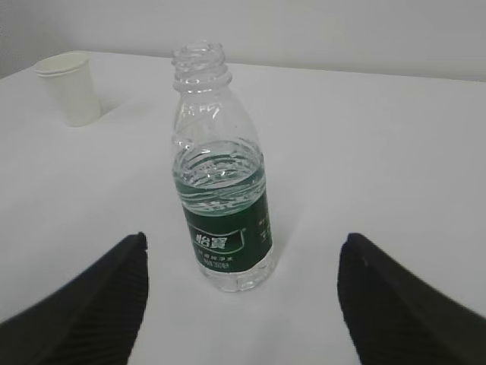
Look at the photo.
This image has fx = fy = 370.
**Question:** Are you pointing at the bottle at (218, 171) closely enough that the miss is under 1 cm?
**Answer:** nope

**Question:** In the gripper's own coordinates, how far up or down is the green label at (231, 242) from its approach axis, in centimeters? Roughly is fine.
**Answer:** 7 down

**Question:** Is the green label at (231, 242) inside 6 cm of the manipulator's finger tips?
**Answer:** nope

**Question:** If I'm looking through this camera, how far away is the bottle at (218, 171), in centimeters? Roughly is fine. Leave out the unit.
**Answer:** 22

